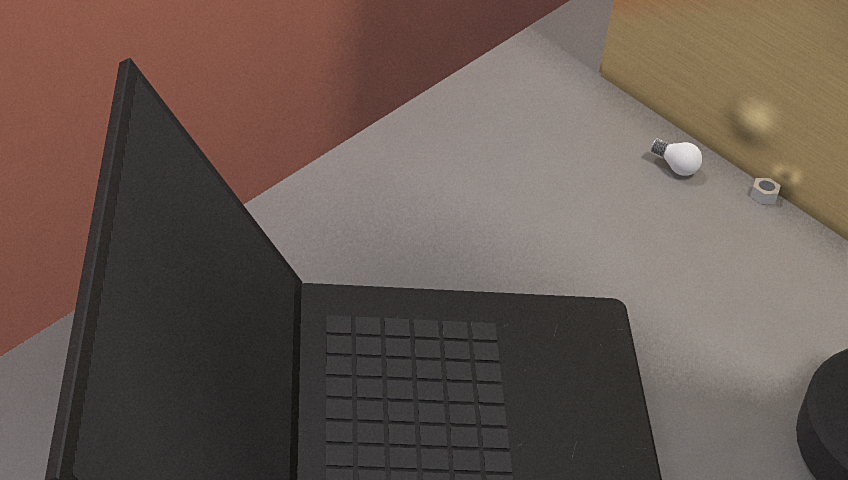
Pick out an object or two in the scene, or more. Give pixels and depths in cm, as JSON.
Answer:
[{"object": "nut", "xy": [765, 190], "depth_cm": 121.5}]

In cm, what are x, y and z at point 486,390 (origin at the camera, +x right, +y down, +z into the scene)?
(3.9, 9.4, 101.7)

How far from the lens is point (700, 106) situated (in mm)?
1257

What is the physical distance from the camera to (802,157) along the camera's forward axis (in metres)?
1.20

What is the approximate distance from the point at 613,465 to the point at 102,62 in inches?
21.96

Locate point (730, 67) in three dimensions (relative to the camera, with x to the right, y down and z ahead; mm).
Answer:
(230, -130, 1219)

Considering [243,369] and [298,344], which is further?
[298,344]

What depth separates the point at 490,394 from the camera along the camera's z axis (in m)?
1.01

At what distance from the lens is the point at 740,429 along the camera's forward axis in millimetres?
1032

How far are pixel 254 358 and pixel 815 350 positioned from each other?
0.39 metres

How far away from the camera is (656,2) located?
4.108 feet

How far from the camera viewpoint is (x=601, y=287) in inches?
44.28

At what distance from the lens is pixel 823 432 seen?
38.97 inches

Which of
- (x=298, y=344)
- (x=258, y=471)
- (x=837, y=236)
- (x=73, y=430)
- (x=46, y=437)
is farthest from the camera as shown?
(x=837, y=236)

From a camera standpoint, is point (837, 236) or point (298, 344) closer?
point (298, 344)

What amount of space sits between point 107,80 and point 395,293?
0.37 metres

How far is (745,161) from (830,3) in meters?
0.16

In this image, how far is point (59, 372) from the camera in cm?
100.8
